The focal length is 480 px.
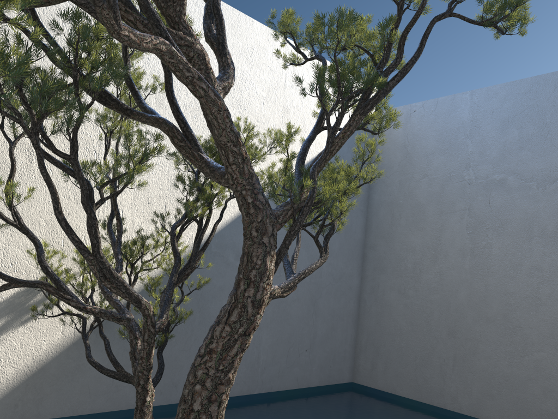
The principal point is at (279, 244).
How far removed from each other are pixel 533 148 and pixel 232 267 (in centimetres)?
253

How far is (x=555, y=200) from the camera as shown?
11.9 ft

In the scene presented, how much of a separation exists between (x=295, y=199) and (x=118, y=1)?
858 millimetres

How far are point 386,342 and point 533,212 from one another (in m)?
1.72

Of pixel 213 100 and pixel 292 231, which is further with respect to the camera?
pixel 292 231

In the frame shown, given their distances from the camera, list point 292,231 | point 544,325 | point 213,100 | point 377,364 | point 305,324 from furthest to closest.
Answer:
point 377,364, point 305,324, point 544,325, point 292,231, point 213,100

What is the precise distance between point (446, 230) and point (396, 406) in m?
1.59

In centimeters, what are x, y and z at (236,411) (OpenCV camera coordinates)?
(-32, 123, 356)

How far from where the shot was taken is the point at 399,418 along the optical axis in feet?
12.5

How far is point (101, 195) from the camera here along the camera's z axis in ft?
5.66

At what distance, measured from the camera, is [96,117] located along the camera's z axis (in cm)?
302

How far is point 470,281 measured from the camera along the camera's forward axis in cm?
403

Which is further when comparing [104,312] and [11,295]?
[11,295]

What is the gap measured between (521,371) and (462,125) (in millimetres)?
2108

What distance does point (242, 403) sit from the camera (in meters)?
3.78

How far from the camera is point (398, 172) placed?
468cm

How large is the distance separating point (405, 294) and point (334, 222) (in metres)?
2.51

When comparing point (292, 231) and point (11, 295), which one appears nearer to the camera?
point (292, 231)

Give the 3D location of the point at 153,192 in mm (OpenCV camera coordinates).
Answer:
(-856, -353, 3300)

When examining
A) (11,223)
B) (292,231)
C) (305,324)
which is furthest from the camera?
(305,324)

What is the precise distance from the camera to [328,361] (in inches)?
179

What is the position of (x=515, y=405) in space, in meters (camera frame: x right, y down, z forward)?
(1.80, 1.22, 3.66)

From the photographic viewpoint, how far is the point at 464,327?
4024 mm
